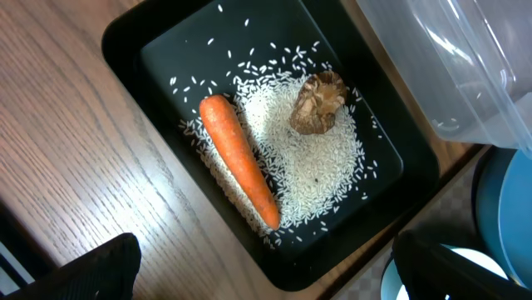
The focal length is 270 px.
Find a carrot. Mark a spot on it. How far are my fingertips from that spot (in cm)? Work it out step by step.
Where the fingertips would meet: pixel (265, 246), depth ≈ 9.5 cm
Carrot: pixel (219, 116), depth ≈ 22.6 cm
Forward = object depth − fingertip depth = 22.6 − 9.5 = 13.1 cm
Right of the fingertips ≈ -4.0 cm
Down from the fingertips ≈ -6.2 cm
Distance = √(forward² + right² + down²) = √(13.1² + (-4.0)² + (-6.2)²) = 15.0 cm
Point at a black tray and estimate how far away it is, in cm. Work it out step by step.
Location: (154, 44)
Opposite edges: (187, 170), (364, 43)
Size in pixels = √((364 − 187)² + (170 − 43)²) = 218 px
Physical size ≈ 19.3 cm
Depth = focal length × physical size ÷ size in pixels = 270 × 19.3 ÷ 218 = 23.9 cm
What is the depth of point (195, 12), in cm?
24.8
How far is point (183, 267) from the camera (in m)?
0.261
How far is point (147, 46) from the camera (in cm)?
24.5
